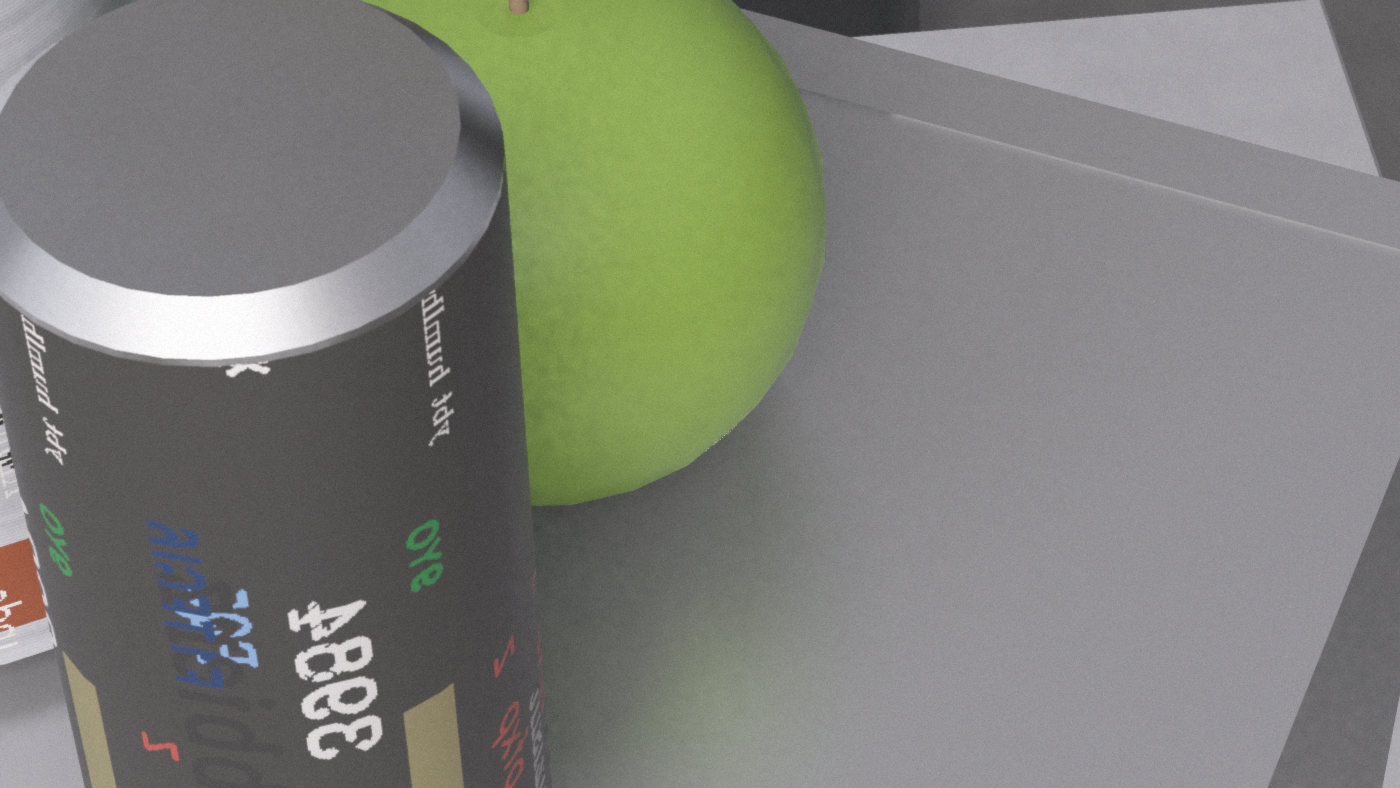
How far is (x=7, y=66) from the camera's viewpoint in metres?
0.416

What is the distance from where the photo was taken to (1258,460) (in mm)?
508

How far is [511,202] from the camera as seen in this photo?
453 mm

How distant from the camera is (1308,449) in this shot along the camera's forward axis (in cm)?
50.9

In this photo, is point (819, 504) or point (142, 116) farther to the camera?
point (819, 504)

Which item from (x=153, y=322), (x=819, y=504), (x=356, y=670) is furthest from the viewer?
(x=819, y=504)

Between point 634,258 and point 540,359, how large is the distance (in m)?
0.017

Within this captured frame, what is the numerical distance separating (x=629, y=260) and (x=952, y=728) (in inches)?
2.95

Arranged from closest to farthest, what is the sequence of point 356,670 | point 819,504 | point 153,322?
1. point 153,322
2. point 356,670
3. point 819,504

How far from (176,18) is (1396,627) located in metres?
0.269

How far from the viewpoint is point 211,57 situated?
1.198ft

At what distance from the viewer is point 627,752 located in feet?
1.556

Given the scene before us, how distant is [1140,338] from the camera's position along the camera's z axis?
1.719 ft

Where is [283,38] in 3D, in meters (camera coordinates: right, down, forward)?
(-0.041, -0.035, 0.367)

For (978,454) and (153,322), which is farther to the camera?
(978,454)

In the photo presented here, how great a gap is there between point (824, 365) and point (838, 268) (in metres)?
0.020

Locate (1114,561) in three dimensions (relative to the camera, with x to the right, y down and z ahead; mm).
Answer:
(55, 22, 495)

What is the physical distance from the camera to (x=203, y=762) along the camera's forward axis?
0.387m

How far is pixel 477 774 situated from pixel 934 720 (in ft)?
0.304

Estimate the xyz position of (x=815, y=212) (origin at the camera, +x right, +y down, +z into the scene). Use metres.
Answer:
(0.015, -0.023, 0.481)

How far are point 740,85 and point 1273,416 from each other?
0.314ft

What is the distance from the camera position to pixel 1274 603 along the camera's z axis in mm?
490

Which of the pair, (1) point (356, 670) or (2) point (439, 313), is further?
(1) point (356, 670)
